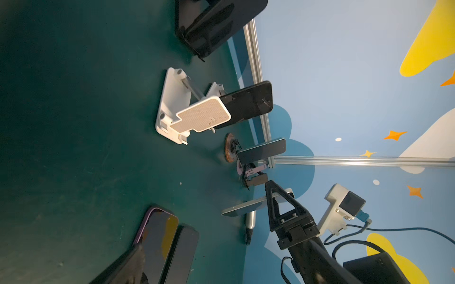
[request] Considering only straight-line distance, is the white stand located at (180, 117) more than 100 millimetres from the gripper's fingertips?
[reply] yes
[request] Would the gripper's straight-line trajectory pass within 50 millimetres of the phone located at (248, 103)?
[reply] no
